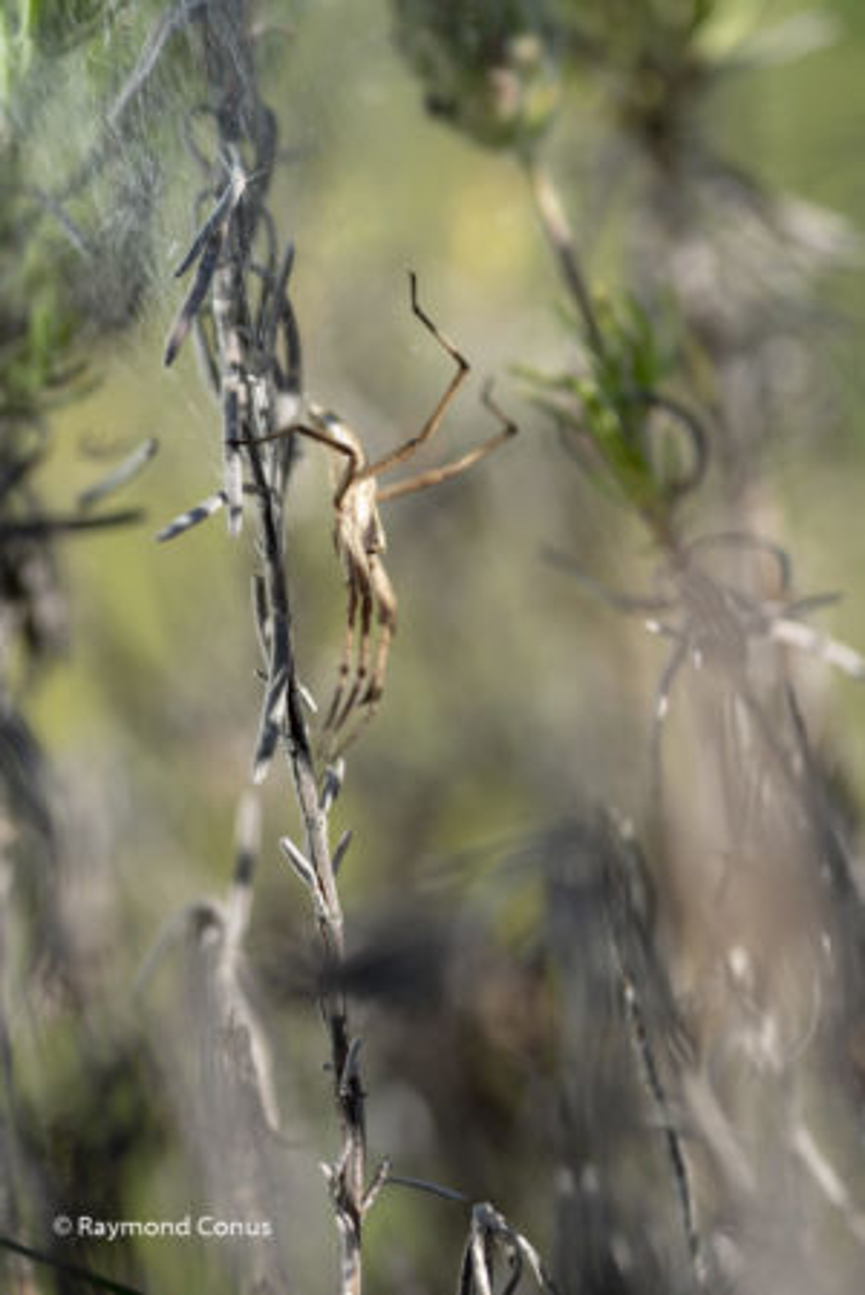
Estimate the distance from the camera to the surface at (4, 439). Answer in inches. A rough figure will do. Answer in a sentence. The scene depth at the surface at (4, 439) is 6 inches.
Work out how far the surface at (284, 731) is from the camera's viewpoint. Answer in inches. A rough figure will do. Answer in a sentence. The surface at (284, 731) is at a depth of 5 inches.
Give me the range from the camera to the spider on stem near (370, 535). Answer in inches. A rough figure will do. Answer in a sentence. The distance between the lens and the spider on stem near (370, 535) is 5 inches.
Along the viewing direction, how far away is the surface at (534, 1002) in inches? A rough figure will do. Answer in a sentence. The distance between the lens and the surface at (534, 1002) is 7 inches.
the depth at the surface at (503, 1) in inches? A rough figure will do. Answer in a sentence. The depth of the surface at (503, 1) is 6 inches.
